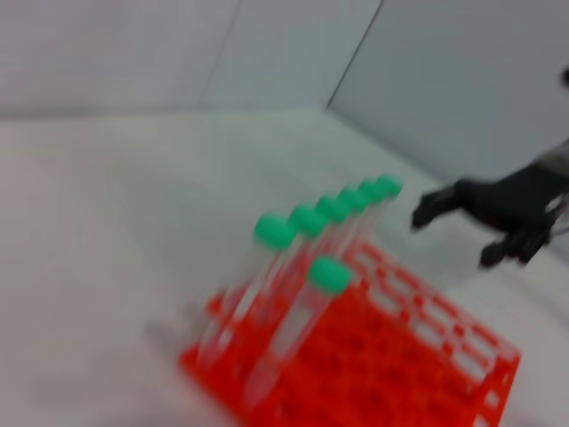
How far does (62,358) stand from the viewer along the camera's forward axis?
296mm

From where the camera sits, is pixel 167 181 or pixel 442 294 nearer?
pixel 167 181

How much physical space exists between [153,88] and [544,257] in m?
0.641

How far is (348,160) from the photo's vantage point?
81.5cm

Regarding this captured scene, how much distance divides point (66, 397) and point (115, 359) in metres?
0.038

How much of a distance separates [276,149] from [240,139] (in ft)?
0.185

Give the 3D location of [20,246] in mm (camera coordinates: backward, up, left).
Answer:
(-352, -20, 166)

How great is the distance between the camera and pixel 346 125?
97.7 cm

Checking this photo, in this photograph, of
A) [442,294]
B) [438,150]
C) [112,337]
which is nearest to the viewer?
[112,337]

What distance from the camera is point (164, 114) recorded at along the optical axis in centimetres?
64.3

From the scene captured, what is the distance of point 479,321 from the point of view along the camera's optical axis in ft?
1.855

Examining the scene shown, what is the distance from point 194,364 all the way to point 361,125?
0.759 metres

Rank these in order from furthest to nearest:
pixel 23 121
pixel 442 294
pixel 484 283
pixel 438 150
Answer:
pixel 438 150
pixel 484 283
pixel 442 294
pixel 23 121

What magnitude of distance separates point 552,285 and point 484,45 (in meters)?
0.392

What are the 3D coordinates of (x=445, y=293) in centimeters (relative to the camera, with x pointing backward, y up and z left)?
(-58.5, -8.2, -18.0)

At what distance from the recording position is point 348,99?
101.1cm

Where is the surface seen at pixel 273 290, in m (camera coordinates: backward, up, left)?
(-0.328, -0.045, 0.003)

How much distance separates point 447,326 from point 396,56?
59.8 centimetres

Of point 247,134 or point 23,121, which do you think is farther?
point 247,134

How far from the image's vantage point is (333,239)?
0.385 meters

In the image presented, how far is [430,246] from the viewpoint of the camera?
0.677 meters

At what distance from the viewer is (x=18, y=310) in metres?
0.309

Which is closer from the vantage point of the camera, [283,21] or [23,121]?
[23,121]
